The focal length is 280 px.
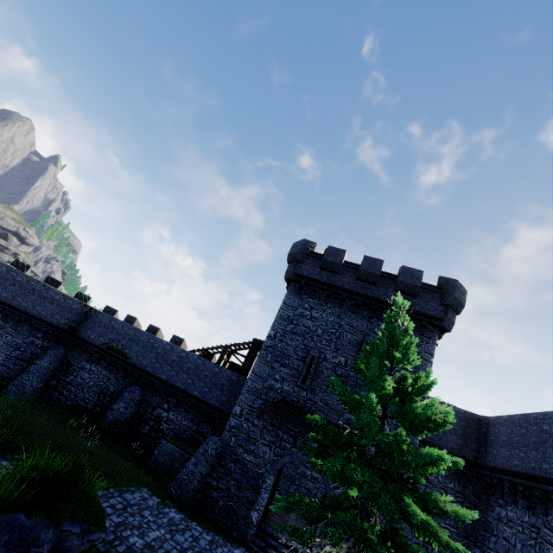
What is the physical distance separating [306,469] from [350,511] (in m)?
16.6

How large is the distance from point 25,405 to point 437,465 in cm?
2146

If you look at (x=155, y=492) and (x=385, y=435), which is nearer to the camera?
(x=385, y=435)

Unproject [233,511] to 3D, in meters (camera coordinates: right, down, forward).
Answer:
(-2.11, 11.57, 13.64)

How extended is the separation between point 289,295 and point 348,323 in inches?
173

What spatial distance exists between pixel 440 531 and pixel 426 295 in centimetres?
1301

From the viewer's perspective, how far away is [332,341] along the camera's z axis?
17.4 meters

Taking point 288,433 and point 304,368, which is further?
point 304,368

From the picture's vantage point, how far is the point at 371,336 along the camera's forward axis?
17141 mm

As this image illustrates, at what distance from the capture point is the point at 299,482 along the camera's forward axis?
20.6 m

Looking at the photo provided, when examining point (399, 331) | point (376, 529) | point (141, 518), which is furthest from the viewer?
point (141, 518)

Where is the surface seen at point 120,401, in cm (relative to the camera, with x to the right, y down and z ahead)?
(-1119, 896, 1984)

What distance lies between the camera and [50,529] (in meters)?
5.91

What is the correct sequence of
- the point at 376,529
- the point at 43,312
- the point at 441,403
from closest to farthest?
the point at 376,529 → the point at 441,403 → the point at 43,312

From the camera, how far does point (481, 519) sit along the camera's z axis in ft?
47.0

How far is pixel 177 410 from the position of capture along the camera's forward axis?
2000cm

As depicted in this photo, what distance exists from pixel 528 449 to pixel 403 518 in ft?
30.5

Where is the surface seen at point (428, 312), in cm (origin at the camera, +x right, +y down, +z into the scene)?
(933, 221, 1702)

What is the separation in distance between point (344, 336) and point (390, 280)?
4.93 metres

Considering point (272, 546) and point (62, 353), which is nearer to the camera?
point (272, 546)

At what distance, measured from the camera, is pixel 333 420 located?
50.2 ft

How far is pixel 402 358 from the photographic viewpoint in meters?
8.81

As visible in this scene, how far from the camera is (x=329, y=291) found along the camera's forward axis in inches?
736
